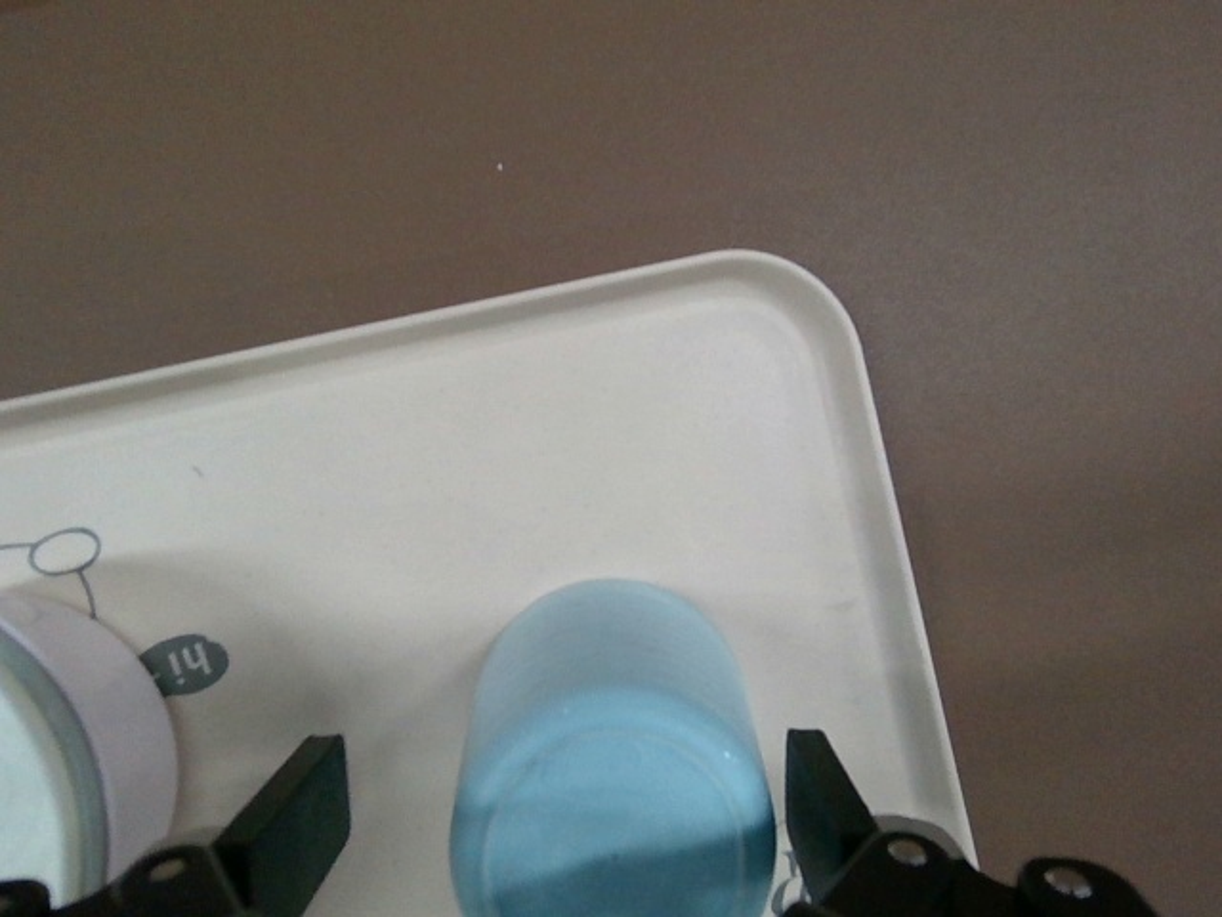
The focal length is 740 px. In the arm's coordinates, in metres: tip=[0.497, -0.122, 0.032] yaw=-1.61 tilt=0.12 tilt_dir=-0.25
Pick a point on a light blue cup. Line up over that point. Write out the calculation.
Light blue cup: at (613, 801)
Where the gripper would land: (570, 746)
Error right in the picture ≈ 0.010 m
Error up in the picture ≈ 0.007 m (measured in the arm's xy plane; from this camera angle, the point appears below the landing spot)
Picture right, in the arm's axes = (cos(yaw), sin(yaw)) = (cos(-1.61), sin(-1.61)) = (-0.039, -0.999)
Picture up, in the arm's axes = (-sin(yaw), cos(yaw)) = (0.999, -0.039)
Move = error right × picture right + error up × picture up = 0.010 × (-0.039, -0.999) + 0.007 × (0.999, -0.039) = (0.007, -0.010) m
New position = tip + move = (0.497, -0.122) + (0.007, -0.010) = (0.504, -0.132) m
Length of the move = √(0.007² + (-0.010)²) = 0.012 m
Lined up already (within 0.02 m)? 0.012 < 0.02, so yes
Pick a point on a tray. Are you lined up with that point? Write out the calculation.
Tray: at (329, 511)
Where the gripper would land: (570, 746)
Error right in the picture ≈ -0.067 m
Error up in the picture ≈ 0.052 m
Picture right, in the arm's axes = (cos(yaw), sin(yaw)) = (cos(-1.61), sin(-1.61)) = (-0.039, -0.999)
Picture up, in the arm's axes = (-sin(yaw), cos(yaw)) = (0.999, -0.039)
Move = error right × picture right + error up × picture up = -0.067 × (-0.039, -0.999) + 0.052 × (0.999, -0.039) = (0.055, 0.065) m
New position = tip + move = (0.497, -0.122) + (0.055, 0.065) = (0.552, -0.057) m
Length of the move = √(0.055² + 0.065²) = 0.085 m
Lined up (within 0.02 m)? 0.085 ≥ 0.02, so no
